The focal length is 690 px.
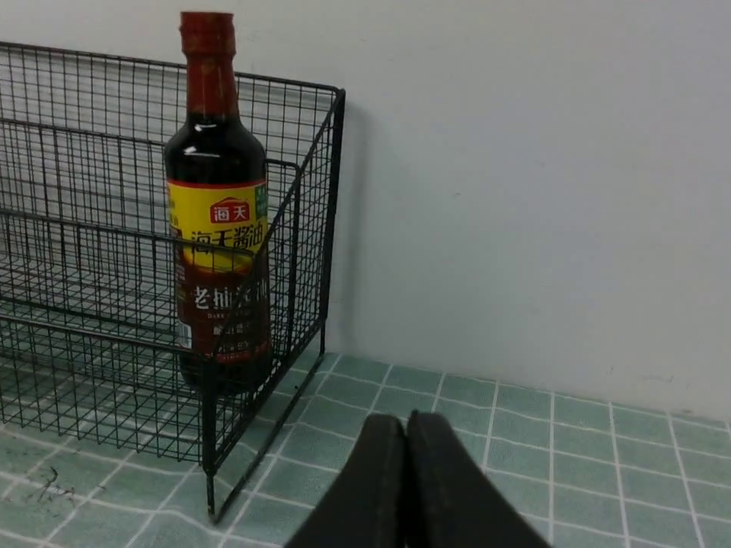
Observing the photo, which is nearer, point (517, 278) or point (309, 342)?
point (517, 278)

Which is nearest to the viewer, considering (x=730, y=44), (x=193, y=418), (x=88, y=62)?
(x=730, y=44)

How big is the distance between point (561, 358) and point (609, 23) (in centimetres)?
27.0

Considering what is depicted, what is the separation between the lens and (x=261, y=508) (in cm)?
44.8

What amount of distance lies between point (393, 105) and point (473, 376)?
0.250 meters

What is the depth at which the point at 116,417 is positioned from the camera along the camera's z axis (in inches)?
20.86

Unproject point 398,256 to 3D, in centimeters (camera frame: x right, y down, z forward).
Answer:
(2.8, -1.5, 58.9)

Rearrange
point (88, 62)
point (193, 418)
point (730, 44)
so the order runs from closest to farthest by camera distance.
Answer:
1. point (730, 44)
2. point (193, 418)
3. point (88, 62)

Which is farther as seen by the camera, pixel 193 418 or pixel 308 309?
pixel 308 309

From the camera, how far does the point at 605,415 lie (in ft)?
1.884

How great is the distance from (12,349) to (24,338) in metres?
0.026

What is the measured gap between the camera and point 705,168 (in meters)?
0.503

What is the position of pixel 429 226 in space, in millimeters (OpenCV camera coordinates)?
(53, -40, 572)

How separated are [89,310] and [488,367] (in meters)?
0.385

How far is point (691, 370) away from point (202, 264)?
1.316 ft

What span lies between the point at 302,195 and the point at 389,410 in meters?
0.190

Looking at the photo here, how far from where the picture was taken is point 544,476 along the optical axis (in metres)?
0.496

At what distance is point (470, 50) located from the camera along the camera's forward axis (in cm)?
51.1

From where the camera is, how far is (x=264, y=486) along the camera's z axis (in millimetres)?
470

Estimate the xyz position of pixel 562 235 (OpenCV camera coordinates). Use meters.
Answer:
(0.157, -0.031, 0.547)

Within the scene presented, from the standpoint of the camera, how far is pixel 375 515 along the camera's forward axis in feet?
0.267

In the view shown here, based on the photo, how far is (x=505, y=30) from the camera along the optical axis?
50.0cm

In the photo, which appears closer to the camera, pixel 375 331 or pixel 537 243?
pixel 537 243
